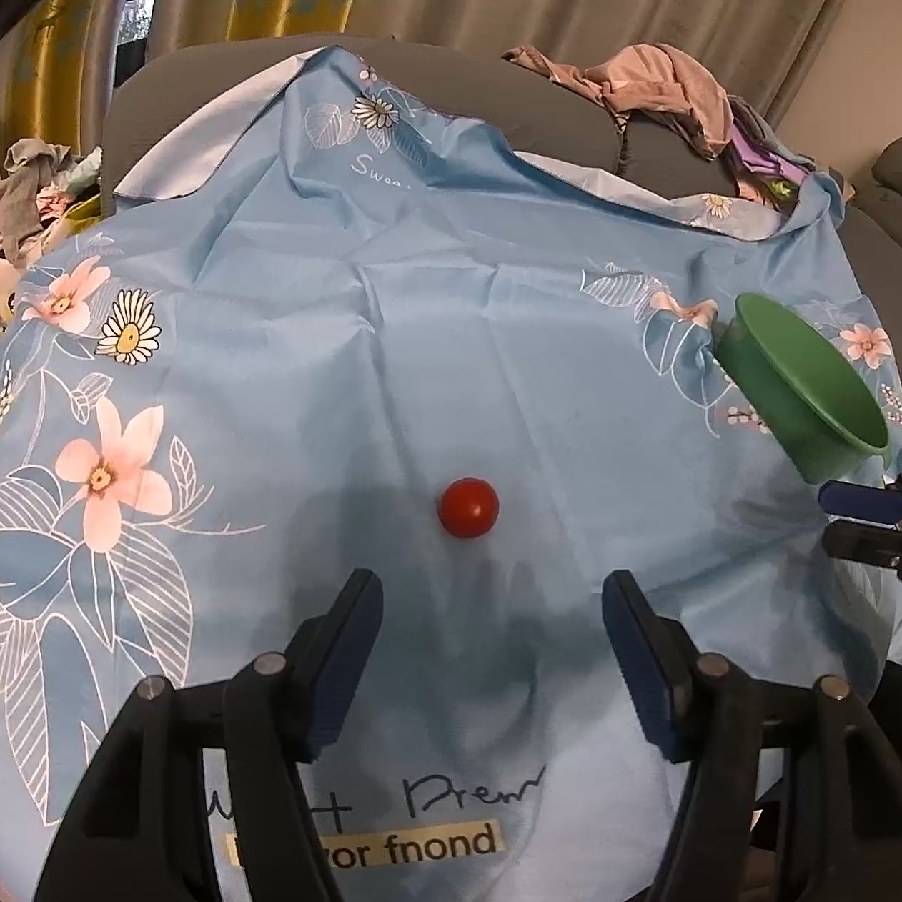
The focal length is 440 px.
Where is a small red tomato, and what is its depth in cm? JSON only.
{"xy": [467, 508], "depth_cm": 20.1}
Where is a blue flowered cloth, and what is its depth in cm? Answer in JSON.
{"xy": [284, 401], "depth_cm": 22.2}
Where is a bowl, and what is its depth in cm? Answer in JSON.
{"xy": [795, 401], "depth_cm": 27.7}
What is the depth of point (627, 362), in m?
0.349
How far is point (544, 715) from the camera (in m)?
0.144
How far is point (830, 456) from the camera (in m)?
0.283
